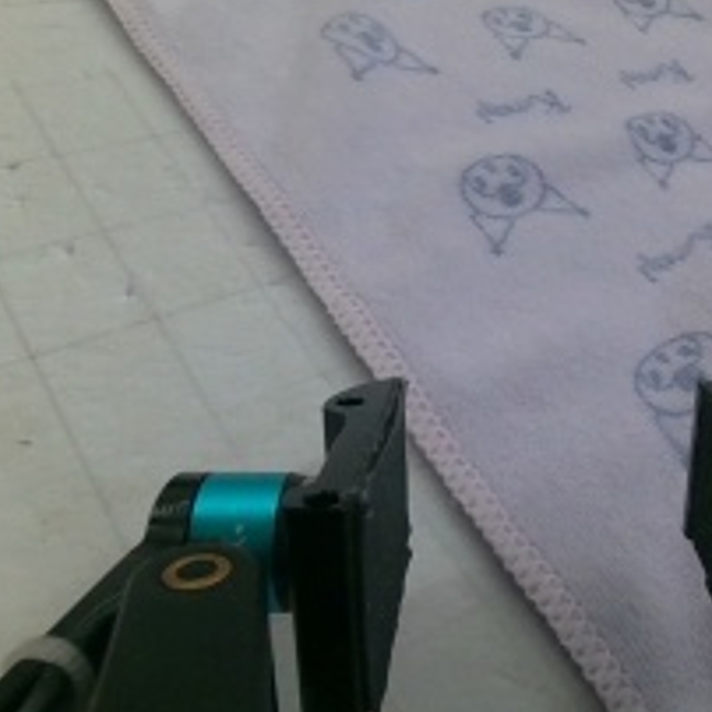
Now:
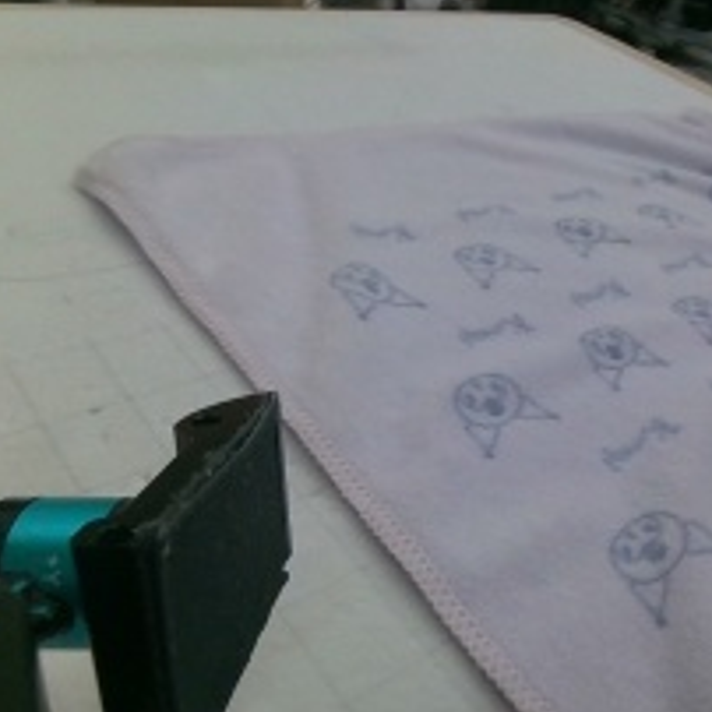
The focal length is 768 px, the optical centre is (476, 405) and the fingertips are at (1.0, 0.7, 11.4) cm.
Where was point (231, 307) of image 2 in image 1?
[195, 55]
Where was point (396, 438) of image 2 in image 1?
[383, 222]
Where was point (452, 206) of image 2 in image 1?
out of view
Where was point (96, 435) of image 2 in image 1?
[11, 195]
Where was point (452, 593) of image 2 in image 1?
[432, 410]
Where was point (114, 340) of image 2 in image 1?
[46, 85]
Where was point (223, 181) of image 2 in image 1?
out of view
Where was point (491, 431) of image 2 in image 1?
[502, 223]
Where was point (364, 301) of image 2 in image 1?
[361, 58]
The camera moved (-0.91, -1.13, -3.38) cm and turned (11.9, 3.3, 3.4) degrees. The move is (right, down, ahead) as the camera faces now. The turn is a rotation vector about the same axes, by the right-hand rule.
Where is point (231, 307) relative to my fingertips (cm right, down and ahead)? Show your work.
Match in image 1: (195, 55)
Lens distortion: small
Corrected for the turn = (195, 55) rotated by (-11.9, -3.3, -3.4) degrees = (149, 245)
Disparity in x = 149 − 231 = -82 px
Pixels from centre = 149 − 476 = -327 px
Depth = (focal length × move right − pixels from centre × move ahead) / disparity = (768 × (-0.91) − (-327) × (-3.38)) / (-82) = (-698.88 − 1105.26) / (-82) = -1804.14 / (-82) = 22.0 cm
Right of the camera = (x − centre x) × depth / focal length = (231 − 476) × 22.0 / 768 = -7.0 cm
Down from the camera = (y − centre y) × depth / focal length = (307 − 405) × 22.0 / 768 = -2.8 cm
From the fingertips = (right, down, depth) − fingertips = (-7.0, -2.8, 22.0) − (1.0, 0.7, 11.4) = (-8.0, -3.5, 10.6) cm
Would the fingertips close on that exact spot? no
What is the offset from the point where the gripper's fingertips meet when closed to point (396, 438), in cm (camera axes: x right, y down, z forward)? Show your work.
Match in image 1: (383, 222)
Lens distortion: small
Corrected for the turn = (383, 222) rotated by (-11.9, -3.3, -3.4) degrees = (335, 391)
Disparity in x = 335 − 396 = -61 px
Pixels from centre = 335 − 476 = -141 px
Depth = (focal length × move right − pixels from centre × move ahead) / disparity = (768 × (-0.91) − (-141) × (-3.38)) / (-61) = (-698.88 − 476.58) / (-61) = -1175.46 / (-61) = 19.3 cm
Right of the camera = (x − centre x) × depth / focal length = (396 − 476) × 19.3 / 768 = -2.0 cm
Down from the camera = (y − centre y) × depth / focal length = (438 − 405) × 19.3 / 768 = 0.8 cm
From the fingertips = (right, down, depth) − fingertips = (-2.0, 0.8, 19.3) − (1.0, 0.7, 11.4) = (-3.0, 0.1, 7.9) cm
Would the fingertips close on that exact spot? no
